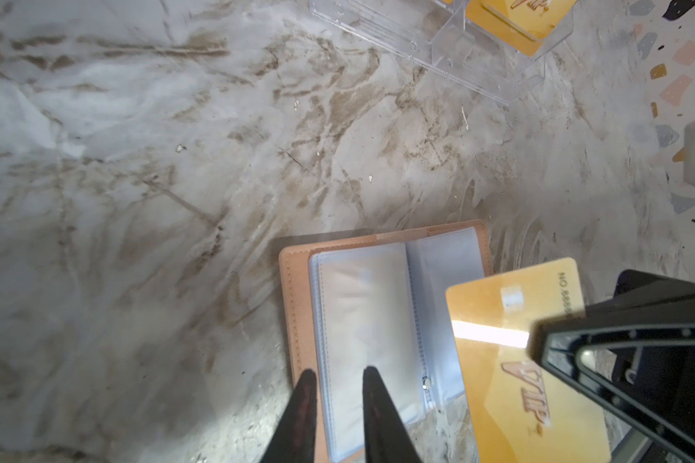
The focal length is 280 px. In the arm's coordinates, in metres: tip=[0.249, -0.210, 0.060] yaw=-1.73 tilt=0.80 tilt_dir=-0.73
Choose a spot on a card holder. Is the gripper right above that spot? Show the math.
Card holder: pixel (295, 310)
Going straight down, the gripper lands at: (295, 354)
Error right in the image ≈ -0.001 m
Error up in the image ≈ 0.018 m
Image right, in the arm's axes = (cos(yaw), sin(yaw)) = (cos(-1.73), sin(-1.73)) = (-0.159, -0.987)
Image up, in the arm's axes = (-sin(yaw), cos(yaw)) = (0.987, -0.159)
Move = error right · image right + error up · image up = -0.001 · (-0.159, -0.987) + 0.018 · (0.987, -0.159) = (0.018, -0.002) m
Target = tip + move = (0.249, -0.210) + (0.018, -0.002) = (0.267, -0.212) m
Length of the move = √(0.018² + (-0.002)²) = 0.018 m
Lined up (within 0.02 m)? 0.018 < 0.02, so yes
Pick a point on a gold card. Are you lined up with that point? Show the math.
Gold card: pixel (507, 310)
Going straight down, the gripper lands at: (295, 354)
Error right in the image ≈ 0.070 m
Error up in the image ≈ 0.020 m
Image right, in the arm's axes = (cos(yaw), sin(yaw)) = (cos(-1.73), sin(-1.73)) = (-0.159, -0.987)
Image up, in the arm's axes = (-sin(yaw), cos(yaw)) = (0.987, -0.159)
Move = error right · image right + error up · image up = 0.070 · (-0.159, -0.987) + 0.020 · (0.987, -0.159) = (0.009, -0.072) m
Target = tip + move = (0.249, -0.210) + (0.009, -0.072) = (0.258, -0.282) m
Length of the move = √(0.009² + (-0.072)²) = 0.073 m
Lined up (within 0.02 m)? 0.073 ≥ 0.02, so no
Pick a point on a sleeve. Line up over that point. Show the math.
Sleeve: pixel (360, 310)
Going straight down, the gripper lands at: (295, 354)
Error right in the image ≈ 0.034 m
Error up in the image ≈ 0.017 m
Image right, in the arm's axes = (cos(yaw), sin(yaw)) = (cos(-1.73), sin(-1.73)) = (-0.159, -0.987)
Image up, in the arm's axes = (-sin(yaw), cos(yaw)) = (0.987, -0.159)
Move = error right · image right + error up · image up = 0.034 · (-0.159, -0.987) + 0.017 · (0.987, -0.159) = (0.011, -0.036) m
Target = tip + move = (0.249, -0.210) + (0.011, -0.036) = (0.260, -0.246) m
Length of the move = √(0.011² + (-0.036)²) = 0.038 m
Lined up already (within 0.02 m)? 0.038 ≥ 0.02, so no
